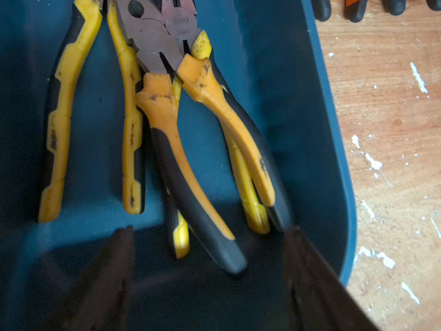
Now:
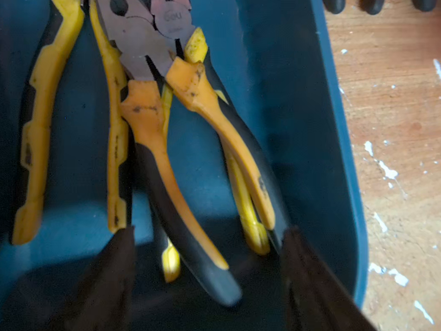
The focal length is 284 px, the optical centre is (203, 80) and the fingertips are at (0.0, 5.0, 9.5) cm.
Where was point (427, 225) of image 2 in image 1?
[410, 212]
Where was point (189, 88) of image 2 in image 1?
[198, 80]
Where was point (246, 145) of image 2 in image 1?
[248, 130]
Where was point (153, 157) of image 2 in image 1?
[168, 139]
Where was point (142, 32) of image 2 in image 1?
[156, 32]
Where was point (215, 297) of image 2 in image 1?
[223, 266]
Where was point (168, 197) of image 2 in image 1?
[181, 175]
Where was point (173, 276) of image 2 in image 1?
[183, 252]
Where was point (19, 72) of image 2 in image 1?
[44, 68]
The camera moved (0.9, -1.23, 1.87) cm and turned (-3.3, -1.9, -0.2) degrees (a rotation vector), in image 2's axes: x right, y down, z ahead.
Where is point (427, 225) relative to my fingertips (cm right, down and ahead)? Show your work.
Match in image 1: (410, 212)
Lens distortion: small
Corrected for the turn = (410, 212) rotated by (3.3, 1.9, 0.2) degrees = (419, 196)
Disparity in y = 196 - 225 = -29 px
Pixels from centre = 196 - 80 = 116 px
Depth = (focal length · move down - pixels from centre · move ahead) / disparity = (284 · (-1.23) - 116 · 1.87) / (-29) = (-349.32 - 216.92) / (-29) = -566.24 / (-29) = 19.5 cm
Right of the camera ≈ 15.4 cm
Down from the camera ≈ 9.3 cm
Offset = (right, down, depth) - fingertips = (15.4, 9.3, 19.5) - (0.0, 5.0, 9.5) = (15.4, 4.3, 10.0) cm
Would closing now pinch that exact spot? no
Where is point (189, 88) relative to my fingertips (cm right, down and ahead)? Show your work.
Match in image 1: (198, 80)
Lens distortion: small
Corrected for the turn = (198, 80) rotated by (3.3, 1.9, 0.2) degrees = (207, 64)
Disparity in y = 64 - 88 = -24 px
Pixels from centre = 64 - 80 = -16 px
Depth = (focal length · move down - pixels from centre · move ahead) / disparity = (284 · (-1.23) - (-16) · 1.87) / (-24) = (-349.32 - (-29.92)) / (-24) = -319.4 / (-24) = 13.3 cm
Right of the camera = (x - centre x) · depth / focal length = (189 - 203) · 13.3 / 284 = -0.7 cm
Down from the camera = (y - centre y) · depth / focal length = (88 - 80) · 13.3 / 284 = 0.4 cm
Offset = (right, down, depth) - fingertips = (-0.7, 0.4, 13.3) - (0.0, 5.0, 9.5) = (-0.7, -4.6, 3.8) cm
Would closing now pinch that exact spot? no
